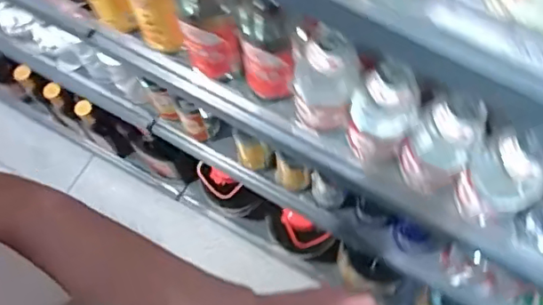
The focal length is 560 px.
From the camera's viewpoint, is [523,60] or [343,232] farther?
[343,232]

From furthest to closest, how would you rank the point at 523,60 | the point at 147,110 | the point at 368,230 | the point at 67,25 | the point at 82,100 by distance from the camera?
the point at 82,100 > the point at 147,110 > the point at 368,230 > the point at 67,25 > the point at 523,60

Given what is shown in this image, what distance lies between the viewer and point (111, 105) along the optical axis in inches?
45.21

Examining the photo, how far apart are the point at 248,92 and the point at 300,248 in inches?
20.79

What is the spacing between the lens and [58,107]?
132.3 centimetres

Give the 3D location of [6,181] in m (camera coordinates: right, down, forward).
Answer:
(-0.213, 0.023, 0.457)

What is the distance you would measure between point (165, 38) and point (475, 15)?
0.45 meters

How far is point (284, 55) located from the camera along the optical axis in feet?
2.01

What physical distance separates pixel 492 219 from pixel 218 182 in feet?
2.21

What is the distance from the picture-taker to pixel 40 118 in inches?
60.87

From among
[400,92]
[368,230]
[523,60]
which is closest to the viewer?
[523,60]

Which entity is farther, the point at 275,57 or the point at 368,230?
the point at 368,230

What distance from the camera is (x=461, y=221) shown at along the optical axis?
679 millimetres

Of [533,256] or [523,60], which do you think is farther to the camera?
[533,256]

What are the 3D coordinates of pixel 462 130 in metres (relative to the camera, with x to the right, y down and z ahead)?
(0.190, -0.022, 0.550)

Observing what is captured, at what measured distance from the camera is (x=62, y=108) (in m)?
1.31

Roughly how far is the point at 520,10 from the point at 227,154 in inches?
30.98

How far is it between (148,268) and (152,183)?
1.00m

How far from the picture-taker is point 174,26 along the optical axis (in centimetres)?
69.6

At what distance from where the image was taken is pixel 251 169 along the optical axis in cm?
105.3

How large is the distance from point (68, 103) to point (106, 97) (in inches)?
7.54

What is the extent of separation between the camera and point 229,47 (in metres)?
0.67

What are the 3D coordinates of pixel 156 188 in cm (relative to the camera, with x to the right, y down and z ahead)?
(-30.1, 9.6, 148.6)
